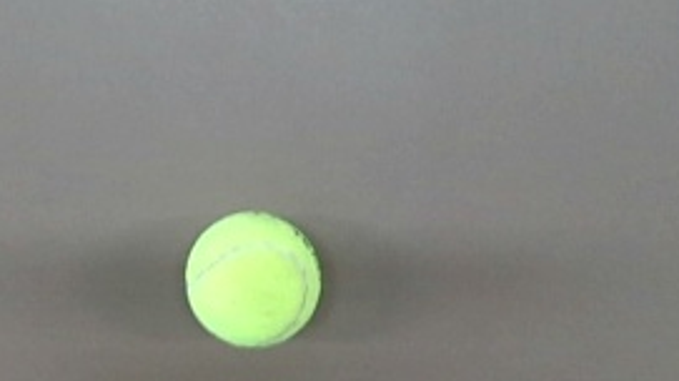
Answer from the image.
Q1. Determine the physical width of the yellow-green tennis ball. (Unit: millimeters) Roughly is fine. Answer in a sentence.
A1. The real width of the yellow-green tennis ball is roughly 64 millimeters.

